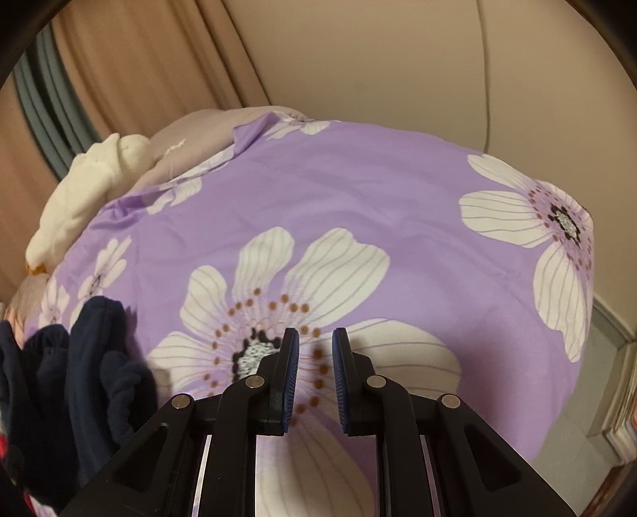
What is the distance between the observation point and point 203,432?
62 millimetres

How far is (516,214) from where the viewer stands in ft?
0.483

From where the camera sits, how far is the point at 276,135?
0.412 meters

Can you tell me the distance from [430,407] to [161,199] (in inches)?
21.13

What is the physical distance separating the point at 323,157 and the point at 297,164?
0.118 feet

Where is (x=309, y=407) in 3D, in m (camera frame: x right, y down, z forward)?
(-0.004, 0.076, 0.124)

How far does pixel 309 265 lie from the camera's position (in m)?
0.182

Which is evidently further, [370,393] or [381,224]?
[381,224]

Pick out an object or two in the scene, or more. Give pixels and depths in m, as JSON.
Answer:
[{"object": "cover", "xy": [358, 191], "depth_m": 0.227}]

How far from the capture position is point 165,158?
0.478 m

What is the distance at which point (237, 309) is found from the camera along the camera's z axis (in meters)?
0.173

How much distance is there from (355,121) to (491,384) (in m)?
0.946

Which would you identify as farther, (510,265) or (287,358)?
(510,265)

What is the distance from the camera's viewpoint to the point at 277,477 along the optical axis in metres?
0.100

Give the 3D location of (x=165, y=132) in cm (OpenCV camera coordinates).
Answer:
(-58.2, -53.9, 69.5)

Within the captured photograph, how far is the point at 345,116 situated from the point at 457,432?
3.335ft

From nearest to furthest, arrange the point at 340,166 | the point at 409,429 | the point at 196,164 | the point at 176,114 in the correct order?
1. the point at 409,429
2. the point at 340,166
3. the point at 196,164
4. the point at 176,114

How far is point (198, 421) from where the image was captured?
0.062 metres
